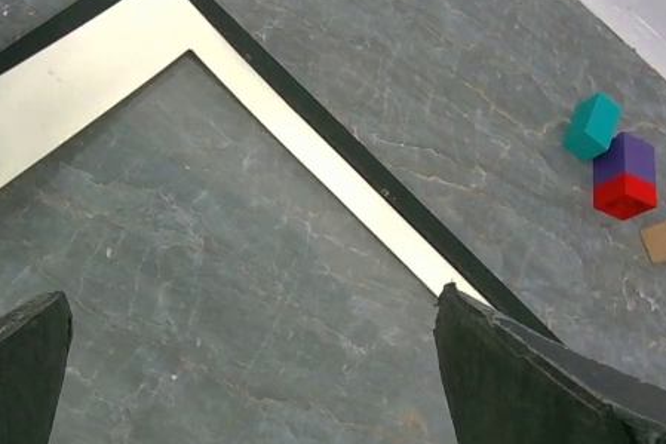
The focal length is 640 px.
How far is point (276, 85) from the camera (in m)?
0.444
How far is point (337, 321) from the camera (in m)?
0.402
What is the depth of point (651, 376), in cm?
47.7
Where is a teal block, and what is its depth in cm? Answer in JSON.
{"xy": [595, 119], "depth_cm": 51.0}
